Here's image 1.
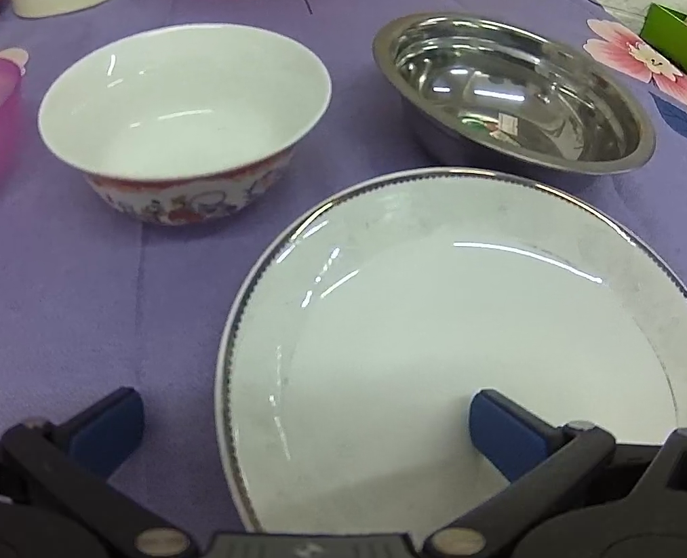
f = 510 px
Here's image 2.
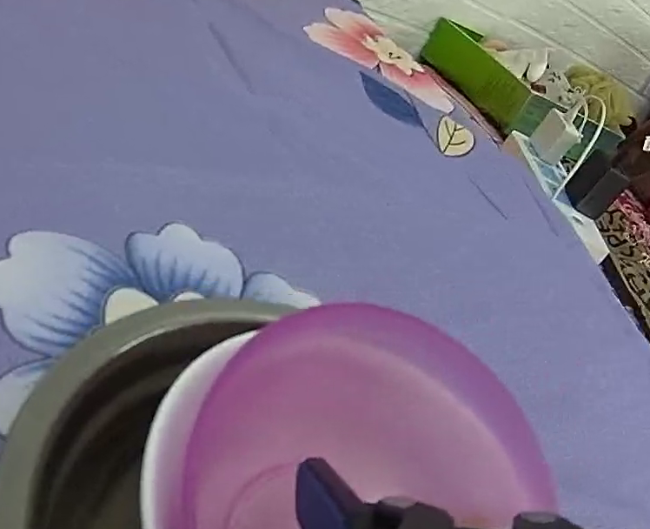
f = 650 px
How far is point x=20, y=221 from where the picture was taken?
Looks like 0.215 meters.

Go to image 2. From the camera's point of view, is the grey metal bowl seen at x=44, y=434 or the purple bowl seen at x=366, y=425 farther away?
The purple bowl, by depth.

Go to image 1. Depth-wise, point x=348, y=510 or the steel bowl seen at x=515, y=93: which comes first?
point x=348, y=510

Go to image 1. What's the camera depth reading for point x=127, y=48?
Approximately 0.195 meters.

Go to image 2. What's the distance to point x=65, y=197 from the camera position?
About 0.236 meters from the camera.

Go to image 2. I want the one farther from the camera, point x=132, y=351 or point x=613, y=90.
Point x=613, y=90 is deeper.

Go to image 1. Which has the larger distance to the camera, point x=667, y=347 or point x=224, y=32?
Point x=224, y=32 is further away.

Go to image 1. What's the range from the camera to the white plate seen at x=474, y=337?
Its depth is about 0.169 meters.

